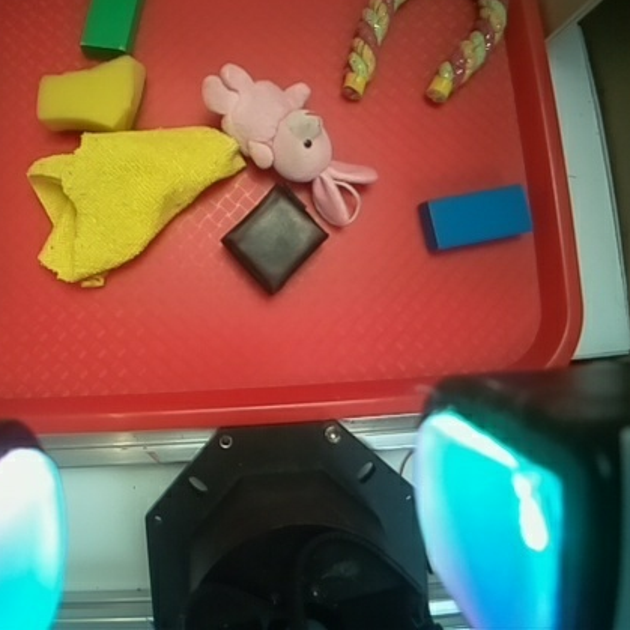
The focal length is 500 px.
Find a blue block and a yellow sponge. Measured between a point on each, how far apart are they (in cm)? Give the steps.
Blue block: at (475, 218), depth ≈ 28.2 cm
Yellow sponge: at (93, 98), depth ≈ 26.7 cm
Difference in the image plane ≈ 22.5 cm
Depth difference = 28.2 − 26.7 = 1.5 cm
Straight-line distance = √(difference in the image plane² + depth difference²) = √(22.5² + 1.5²) = 22.5 cm
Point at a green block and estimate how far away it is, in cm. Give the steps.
Pixel: (115, 9)
Opposite edges: (90, 5), (138, 16)
Span in the image = √((138 − 90)² + (16 − 5)²) = 49 px
Actual span ≈ 3.0 cm
Distance from the camera = focal length × actual span ÷ span in the image = 500 × 3.0 ÷ 49 = 30.6 cm
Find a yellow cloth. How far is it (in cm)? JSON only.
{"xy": [118, 202], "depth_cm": 26.3}
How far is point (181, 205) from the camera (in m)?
0.275
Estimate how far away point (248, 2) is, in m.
0.300
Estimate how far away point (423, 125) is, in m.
0.297
